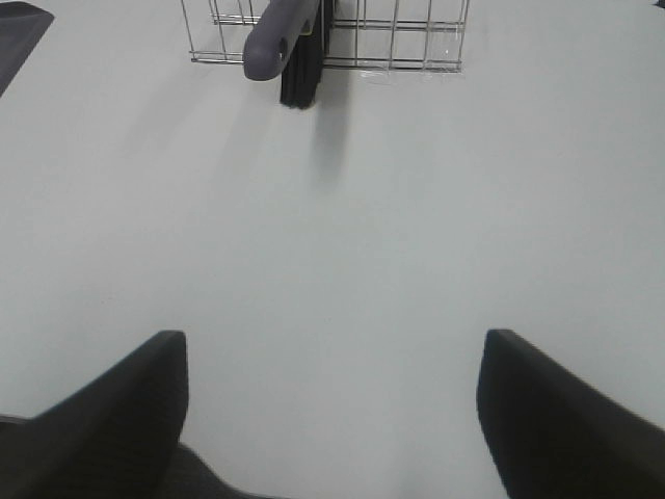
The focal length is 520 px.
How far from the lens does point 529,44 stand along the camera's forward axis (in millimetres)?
590

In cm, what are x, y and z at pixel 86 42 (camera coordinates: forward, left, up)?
(61.0, 28.6, 22.0)

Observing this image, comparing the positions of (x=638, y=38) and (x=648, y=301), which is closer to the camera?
(x=648, y=301)

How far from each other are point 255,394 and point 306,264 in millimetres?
109

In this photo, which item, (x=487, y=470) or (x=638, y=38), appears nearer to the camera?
(x=487, y=470)

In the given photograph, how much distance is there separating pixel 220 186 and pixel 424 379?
0.798ft

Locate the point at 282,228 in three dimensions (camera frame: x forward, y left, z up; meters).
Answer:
(0.436, 0.043, 0.003)

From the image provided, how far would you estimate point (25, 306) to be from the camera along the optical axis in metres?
0.40

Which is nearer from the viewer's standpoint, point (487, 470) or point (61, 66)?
point (487, 470)

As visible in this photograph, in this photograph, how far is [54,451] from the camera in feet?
0.23

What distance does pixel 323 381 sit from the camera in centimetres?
35.5

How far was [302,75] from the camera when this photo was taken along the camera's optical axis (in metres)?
0.52

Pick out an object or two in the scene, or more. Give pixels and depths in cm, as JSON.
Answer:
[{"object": "brush", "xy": [286, 35], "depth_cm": 37.4}]

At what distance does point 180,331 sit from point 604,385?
29.5 cm

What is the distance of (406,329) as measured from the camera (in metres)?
0.38

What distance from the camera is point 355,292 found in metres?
0.40

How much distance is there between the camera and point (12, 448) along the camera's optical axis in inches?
2.79

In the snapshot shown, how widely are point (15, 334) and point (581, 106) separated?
0.54 meters
